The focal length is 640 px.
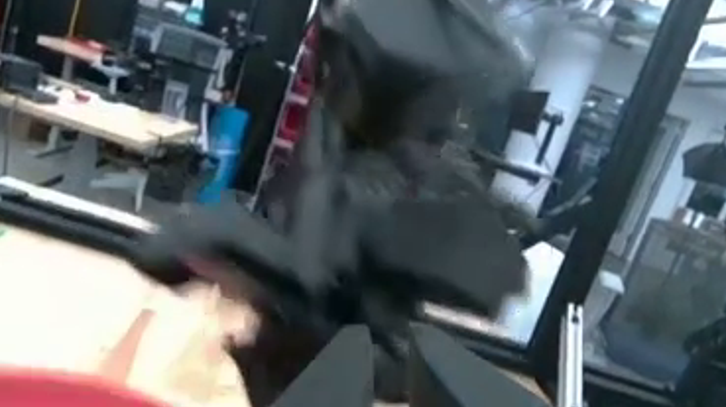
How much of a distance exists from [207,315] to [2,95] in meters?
1.699

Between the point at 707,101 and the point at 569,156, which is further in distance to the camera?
the point at 707,101

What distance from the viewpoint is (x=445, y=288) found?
25.6 centimetres

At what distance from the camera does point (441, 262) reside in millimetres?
255

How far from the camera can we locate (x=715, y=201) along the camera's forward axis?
3660 millimetres

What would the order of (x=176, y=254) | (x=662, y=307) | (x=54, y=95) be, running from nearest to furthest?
(x=176, y=254)
(x=54, y=95)
(x=662, y=307)

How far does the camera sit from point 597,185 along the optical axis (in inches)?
31.11

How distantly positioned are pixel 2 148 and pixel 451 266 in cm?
355.2

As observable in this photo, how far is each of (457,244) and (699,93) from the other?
4832mm

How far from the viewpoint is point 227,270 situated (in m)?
0.223

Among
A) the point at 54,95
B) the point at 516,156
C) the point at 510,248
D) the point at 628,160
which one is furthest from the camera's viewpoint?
the point at 516,156

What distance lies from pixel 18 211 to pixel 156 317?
0.267 meters

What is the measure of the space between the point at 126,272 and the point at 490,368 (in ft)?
2.255

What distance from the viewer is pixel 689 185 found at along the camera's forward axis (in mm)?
3755

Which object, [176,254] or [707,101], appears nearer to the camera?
[176,254]

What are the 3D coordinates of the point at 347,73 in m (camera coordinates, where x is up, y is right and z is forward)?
(0.051, -0.007, 0.257)

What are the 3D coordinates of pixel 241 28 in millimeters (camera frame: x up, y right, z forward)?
(1215, -858, 4505)

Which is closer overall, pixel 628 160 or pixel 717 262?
pixel 628 160

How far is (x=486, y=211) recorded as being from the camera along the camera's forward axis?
0.264 m

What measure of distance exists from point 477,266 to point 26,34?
4.967 m

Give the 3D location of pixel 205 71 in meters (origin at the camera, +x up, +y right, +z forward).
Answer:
(0.679, -0.820, 3.324)

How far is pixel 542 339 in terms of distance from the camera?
82.0 centimetres

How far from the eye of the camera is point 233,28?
14.765 ft
